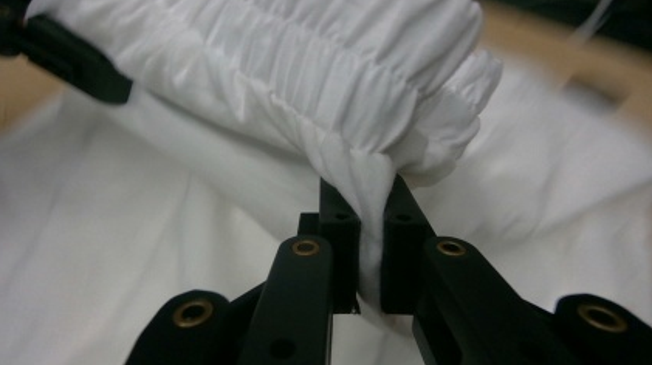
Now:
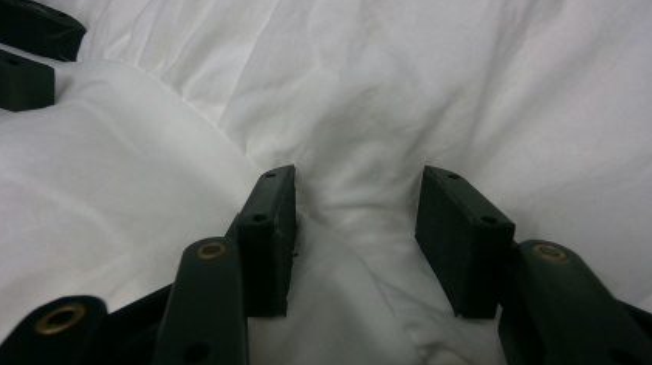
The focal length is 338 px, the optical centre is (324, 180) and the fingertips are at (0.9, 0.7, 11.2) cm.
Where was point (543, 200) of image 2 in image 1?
[515, 205]
